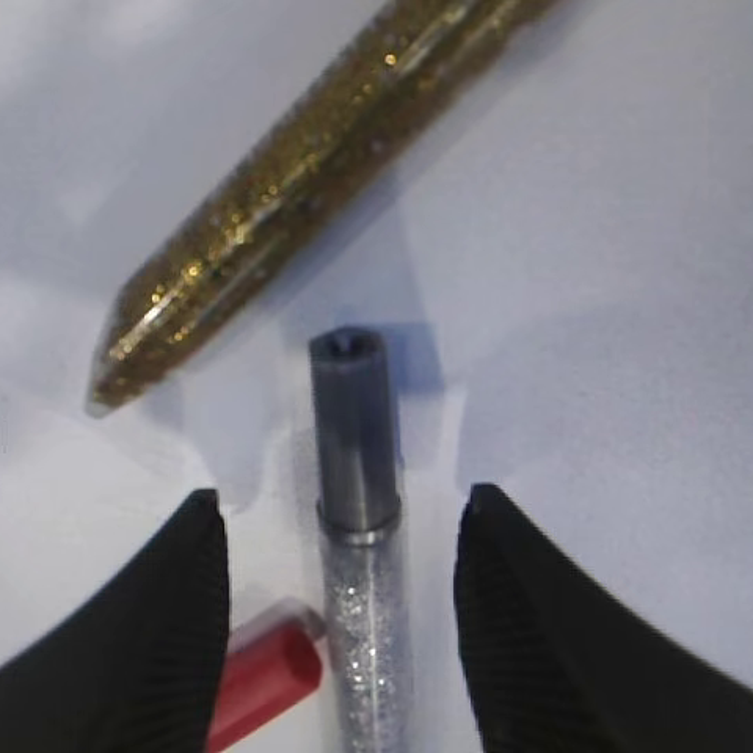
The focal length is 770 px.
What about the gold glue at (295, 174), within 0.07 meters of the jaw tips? yes
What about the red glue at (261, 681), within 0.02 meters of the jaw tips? no
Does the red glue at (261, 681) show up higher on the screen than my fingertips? no
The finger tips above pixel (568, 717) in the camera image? yes
